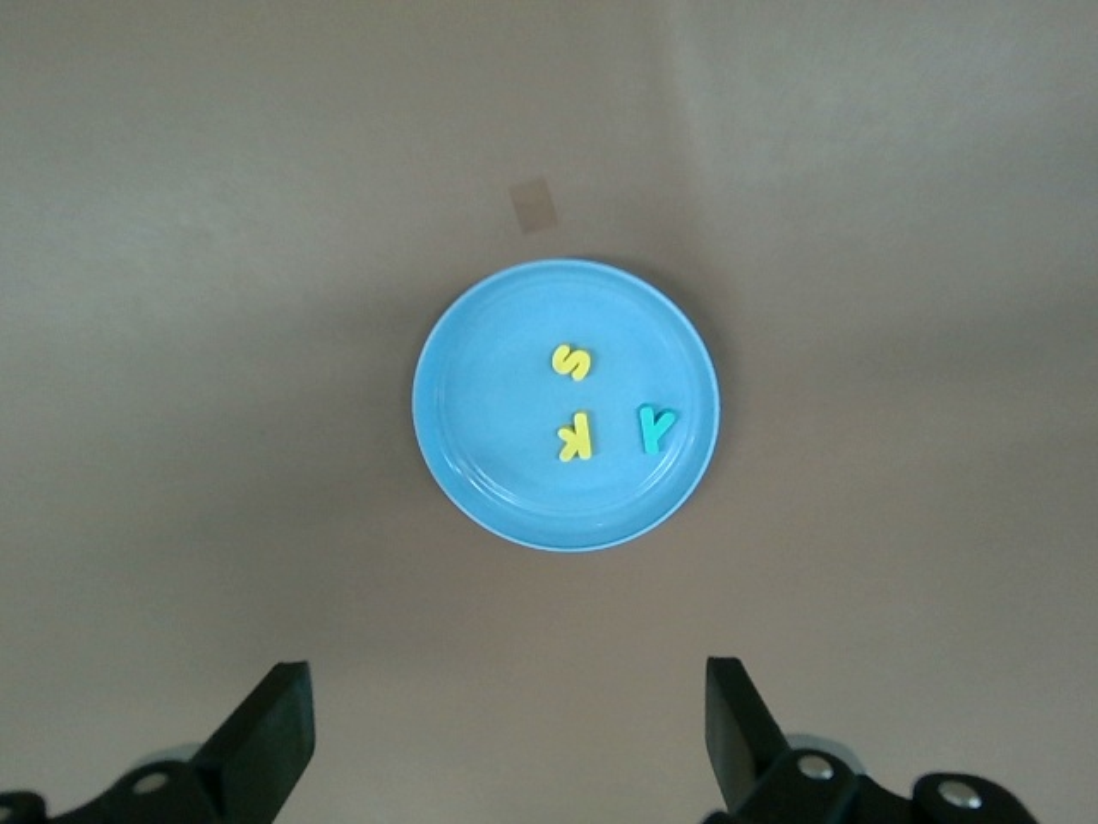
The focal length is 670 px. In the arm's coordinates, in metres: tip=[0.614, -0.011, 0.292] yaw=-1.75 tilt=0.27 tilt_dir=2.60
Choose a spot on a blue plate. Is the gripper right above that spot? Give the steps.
Blue plate: at (567, 399)
Going straight down, the gripper lands at: (580, 369)
Offset right in the picture ~ -0.009 m
Offset up in the picture ~ -0.022 m
Picture right, in the arm's axes = (cos(yaw), sin(yaw)) = (cos(-1.75), sin(-1.75)) = (-0.178, -0.984)
Picture up, in the arm's axes = (-sin(yaw), cos(yaw)) = (0.984, -0.178)
Move = offset right * picture right + offset up * picture up = -0.009 * (-0.178, -0.984) + (-0.022) * (0.984, -0.178) = (-0.020, 0.013) m
Goal = tip + move = (0.614, -0.011) + (-0.020, 0.013) = (0.594, 0.002) m
Length of the move = sqrt((-0.020)**2 + 0.013**2) = 0.024 m
Lined up (within 0.02 m)? 0.024 >= 0.02, so no
